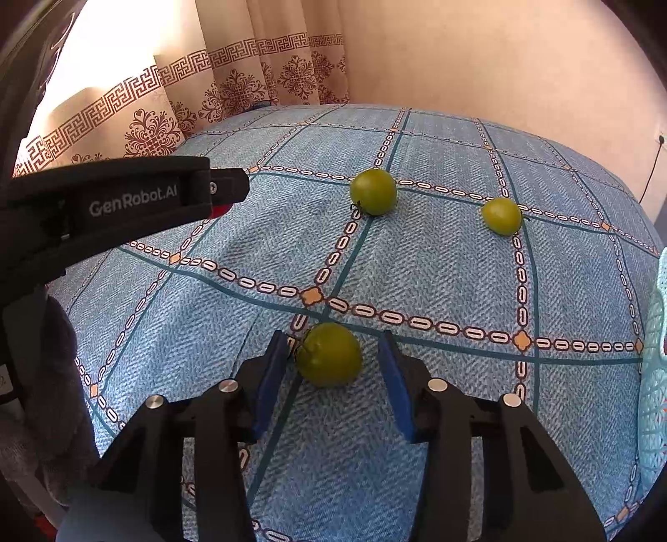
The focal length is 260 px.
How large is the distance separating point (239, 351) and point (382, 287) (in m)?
0.09

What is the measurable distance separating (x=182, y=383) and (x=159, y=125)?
1.487 feet

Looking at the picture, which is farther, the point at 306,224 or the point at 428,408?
the point at 306,224

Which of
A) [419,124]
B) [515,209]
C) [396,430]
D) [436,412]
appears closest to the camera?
[436,412]

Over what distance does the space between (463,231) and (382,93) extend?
1.01m

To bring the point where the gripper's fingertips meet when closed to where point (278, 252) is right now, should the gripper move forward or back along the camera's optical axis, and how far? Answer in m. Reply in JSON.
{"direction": "forward", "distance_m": 0.048}

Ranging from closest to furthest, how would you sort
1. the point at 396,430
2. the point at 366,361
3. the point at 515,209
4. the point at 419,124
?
the point at 396,430, the point at 366,361, the point at 515,209, the point at 419,124

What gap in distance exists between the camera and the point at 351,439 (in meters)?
0.10

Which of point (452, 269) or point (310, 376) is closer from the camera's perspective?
point (310, 376)

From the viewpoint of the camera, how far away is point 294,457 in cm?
9.5

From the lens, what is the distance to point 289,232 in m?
0.19

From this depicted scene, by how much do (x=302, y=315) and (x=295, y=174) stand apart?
0.506 feet

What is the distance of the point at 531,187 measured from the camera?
0.629ft

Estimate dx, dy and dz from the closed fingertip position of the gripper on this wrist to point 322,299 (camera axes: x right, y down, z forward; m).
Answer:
(-0.006, -0.021, 0.016)

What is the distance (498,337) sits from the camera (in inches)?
4.60

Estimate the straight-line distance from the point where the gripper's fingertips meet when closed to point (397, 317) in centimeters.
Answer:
3.8

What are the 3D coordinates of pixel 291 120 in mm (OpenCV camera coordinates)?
(-62, -241, 348)

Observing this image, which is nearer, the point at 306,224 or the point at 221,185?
the point at 221,185

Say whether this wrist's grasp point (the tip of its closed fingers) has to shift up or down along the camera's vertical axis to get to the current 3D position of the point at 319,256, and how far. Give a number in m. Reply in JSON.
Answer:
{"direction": "up", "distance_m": 0.048}

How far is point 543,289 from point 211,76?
62.8cm

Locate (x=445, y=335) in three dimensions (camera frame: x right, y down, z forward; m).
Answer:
(0.061, 0.033, 0.124)

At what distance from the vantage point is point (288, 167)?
0.802 ft

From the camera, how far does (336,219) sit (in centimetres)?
19.2

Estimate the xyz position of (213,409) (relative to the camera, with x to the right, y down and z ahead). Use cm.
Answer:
(-3.5, 4.1, 6.4)

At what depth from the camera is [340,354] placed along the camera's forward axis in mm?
106

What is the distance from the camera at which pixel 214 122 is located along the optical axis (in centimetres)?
44.4

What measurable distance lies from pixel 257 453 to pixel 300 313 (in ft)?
0.26
